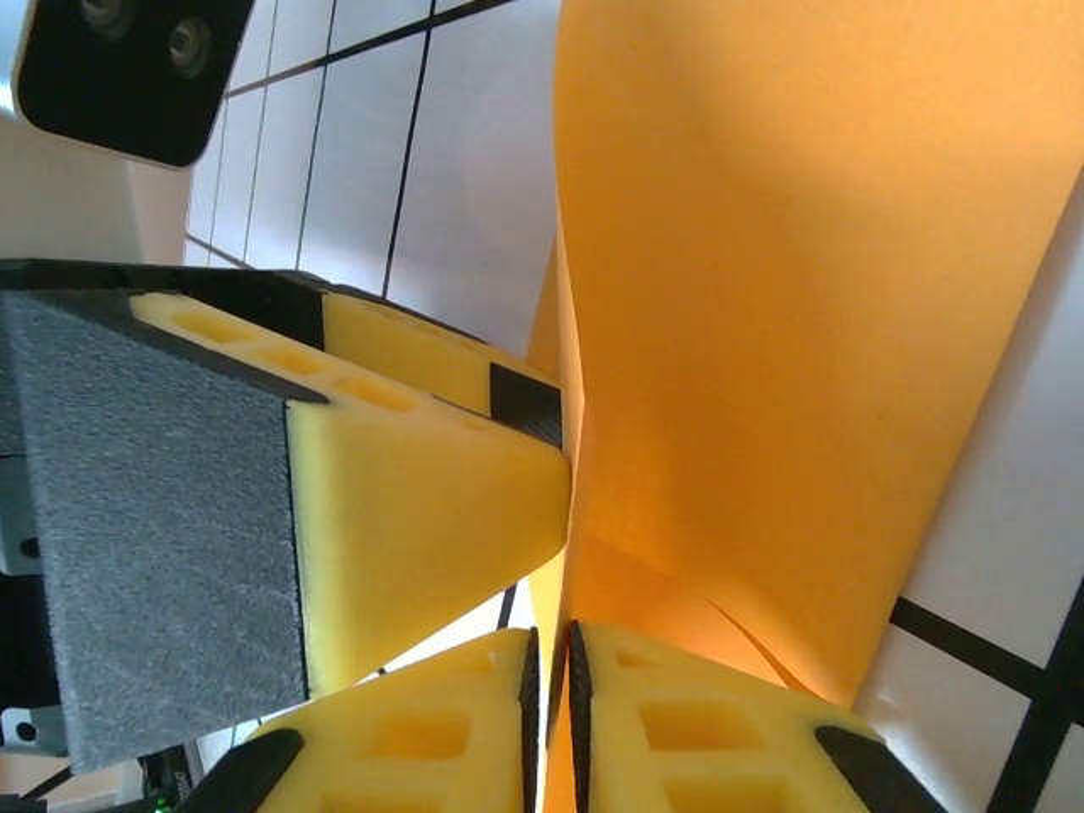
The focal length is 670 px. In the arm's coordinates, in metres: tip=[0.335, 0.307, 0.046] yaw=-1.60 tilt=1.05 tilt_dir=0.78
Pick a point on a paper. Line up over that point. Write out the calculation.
Paper: at (763, 305)
Spot straight below the gripper: (556, 660)
Gap right in the picture ≈ 0.017 m
Gap up in the picture ≈ 0.053 m
Picture right, in the arm's axes = (cos(yaw), sin(yaw)) = (cos(-1.60), sin(-1.60)) = (-0.029, -1.000)
Picture up, in the arm's axes = (-sin(yaw), cos(yaw)) = (1.000, -0.029)
Move = gap right × picture right + gap up × picture up = 0.017 × (-0.029, -1.000) + 0.053 × (1.000, -0.029) = (0.053, -0.019) m
Goal = tip + move = (0.335, 0.307) + (0.053, -0.019) = (0.388, 0.288) m
Length of the move = √(0.053² + (-0.019)²) = 0.056 m
Lined up to begin with (within 0.02 m)? 0.056 ≥ 0.02, so no
